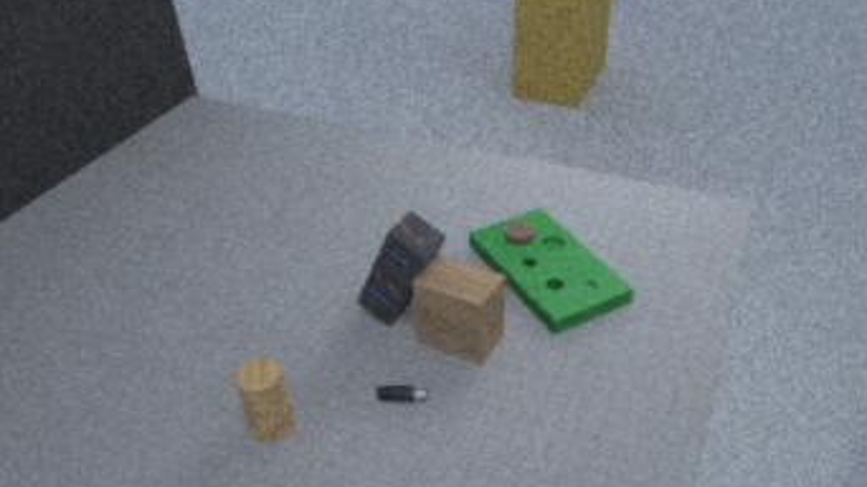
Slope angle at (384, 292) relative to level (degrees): 90
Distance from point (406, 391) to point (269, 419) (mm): 129
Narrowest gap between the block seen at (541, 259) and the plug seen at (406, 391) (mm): 156
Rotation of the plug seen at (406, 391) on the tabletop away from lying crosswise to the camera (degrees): 7
